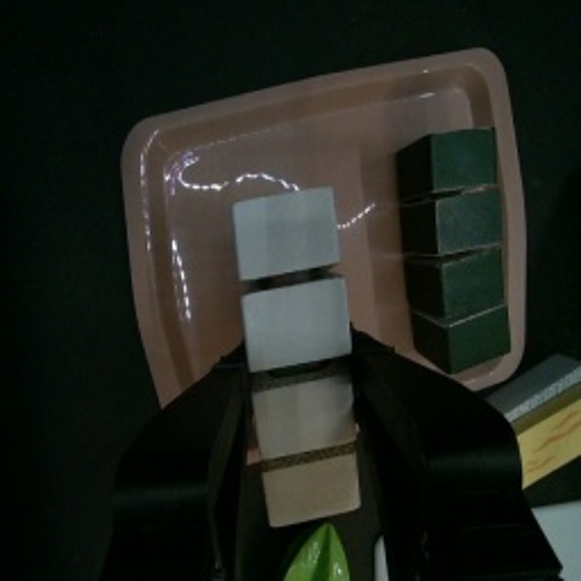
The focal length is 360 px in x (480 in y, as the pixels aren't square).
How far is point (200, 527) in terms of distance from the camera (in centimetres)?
7.0

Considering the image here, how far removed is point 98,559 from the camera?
0.595ft

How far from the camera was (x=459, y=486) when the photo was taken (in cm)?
7.1

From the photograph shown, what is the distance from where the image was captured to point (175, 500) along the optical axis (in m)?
0.069

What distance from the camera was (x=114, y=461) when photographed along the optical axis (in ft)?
0.583

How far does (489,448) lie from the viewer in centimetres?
7.2

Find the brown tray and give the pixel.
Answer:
(364, 250)

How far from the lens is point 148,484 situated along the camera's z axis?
7.0 cm
